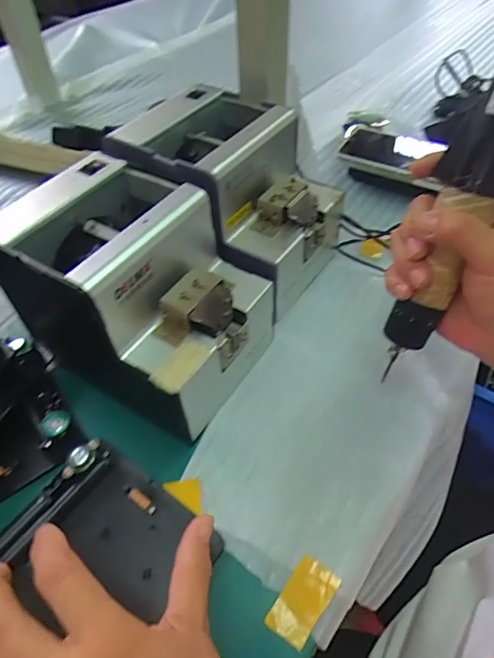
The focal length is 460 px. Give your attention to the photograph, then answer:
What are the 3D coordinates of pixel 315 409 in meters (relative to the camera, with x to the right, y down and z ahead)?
(0.057, 0.067, 0.379)

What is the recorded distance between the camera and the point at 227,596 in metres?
0.299

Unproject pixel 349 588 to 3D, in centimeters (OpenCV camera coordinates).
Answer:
(6.5, 16.6, 29.1)

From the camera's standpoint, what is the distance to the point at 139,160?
0.384 meters

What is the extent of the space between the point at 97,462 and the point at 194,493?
0.076 metres

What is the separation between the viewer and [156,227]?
0.319 m

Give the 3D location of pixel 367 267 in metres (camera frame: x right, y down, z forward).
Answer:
(0.124, -0.063, 0.468)

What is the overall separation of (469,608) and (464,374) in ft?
0.577

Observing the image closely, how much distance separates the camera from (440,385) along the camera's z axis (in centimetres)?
38.3

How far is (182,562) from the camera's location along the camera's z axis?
0.810 ft

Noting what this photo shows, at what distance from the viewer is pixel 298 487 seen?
33.9cm

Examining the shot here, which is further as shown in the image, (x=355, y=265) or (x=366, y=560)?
(x=355, y=265)

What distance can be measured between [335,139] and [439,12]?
0.577m

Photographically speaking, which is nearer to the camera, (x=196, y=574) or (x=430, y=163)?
(x=196, y=574)

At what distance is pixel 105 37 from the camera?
1.140 m

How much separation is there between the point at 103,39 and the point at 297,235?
1.068 meters

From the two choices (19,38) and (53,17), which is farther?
(53,17)

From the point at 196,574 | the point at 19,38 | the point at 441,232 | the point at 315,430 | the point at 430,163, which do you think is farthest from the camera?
the point at 19,38

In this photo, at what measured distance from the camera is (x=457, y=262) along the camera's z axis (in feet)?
0.980

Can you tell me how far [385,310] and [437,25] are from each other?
81.4 centimetres

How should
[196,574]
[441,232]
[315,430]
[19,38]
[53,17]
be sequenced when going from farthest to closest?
1. [53,17]
2. [19,38]
3. [315,430]
4. [441,232]
5. [196,574]

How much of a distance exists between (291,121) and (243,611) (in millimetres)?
389

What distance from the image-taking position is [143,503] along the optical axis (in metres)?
0.325
